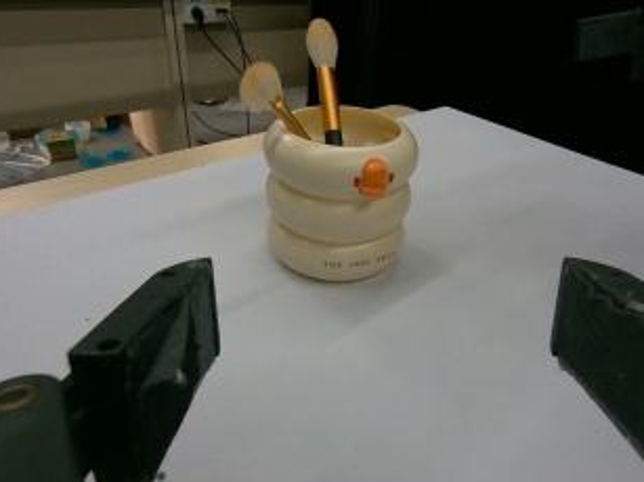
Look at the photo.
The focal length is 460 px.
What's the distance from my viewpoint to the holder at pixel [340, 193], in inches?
Somewhere near 10.9 in.

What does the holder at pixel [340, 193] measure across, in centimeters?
Roughly 9.6 cm.

